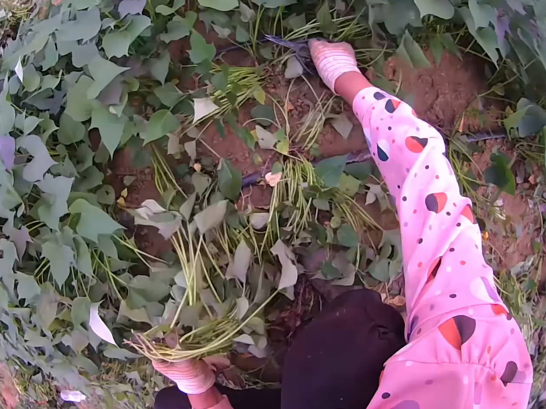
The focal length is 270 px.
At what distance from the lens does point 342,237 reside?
1.581 ft

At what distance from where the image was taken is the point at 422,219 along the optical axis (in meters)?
0.262

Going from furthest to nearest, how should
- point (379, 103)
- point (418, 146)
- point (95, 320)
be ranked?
point (95, 320), point (379, 103), point (418, 146)

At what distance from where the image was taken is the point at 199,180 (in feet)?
1.769

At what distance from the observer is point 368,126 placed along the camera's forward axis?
0.386 m

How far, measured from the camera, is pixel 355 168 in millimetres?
573

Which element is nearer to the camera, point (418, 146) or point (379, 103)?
point (418, 146)

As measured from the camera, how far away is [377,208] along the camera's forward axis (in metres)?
0.559

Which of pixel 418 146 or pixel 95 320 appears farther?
pixel 95 320

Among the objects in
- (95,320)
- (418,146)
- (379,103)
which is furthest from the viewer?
(95,320)

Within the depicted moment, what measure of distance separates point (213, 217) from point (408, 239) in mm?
306

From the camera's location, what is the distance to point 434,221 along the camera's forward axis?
244 mm

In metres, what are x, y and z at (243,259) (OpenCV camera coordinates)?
(-0.053, 0.100, 0.479)

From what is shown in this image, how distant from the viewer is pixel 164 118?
0.454 metres

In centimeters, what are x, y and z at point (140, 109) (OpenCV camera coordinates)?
(-35.5, -26.9, 63.8)

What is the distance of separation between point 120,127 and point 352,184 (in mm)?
442

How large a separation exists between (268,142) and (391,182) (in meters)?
0.286

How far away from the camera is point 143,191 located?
691 mm

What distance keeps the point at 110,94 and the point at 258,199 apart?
0.381 metres

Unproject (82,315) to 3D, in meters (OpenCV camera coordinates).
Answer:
(-0.408, 0.247, 0.436)

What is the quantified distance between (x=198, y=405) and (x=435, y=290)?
0.373m

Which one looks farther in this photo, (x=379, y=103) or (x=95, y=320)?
(x=95, y=320)

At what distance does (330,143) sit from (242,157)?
20.6cm
